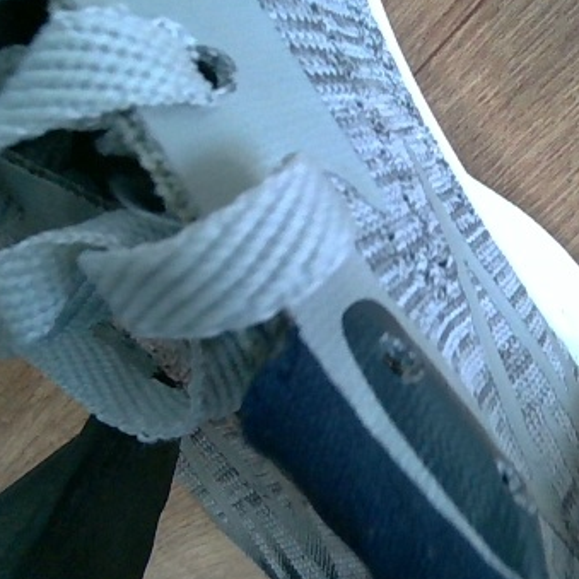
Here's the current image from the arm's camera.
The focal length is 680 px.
Compute the left/right, up/down and forward/back components of the move to the grey sneaker seen at (x=137, y=111), in the hand frame. No need to be exact. Answer in a sentence.
3 centimetres left, 5 centimetres up and 2 centimetres back to get there.

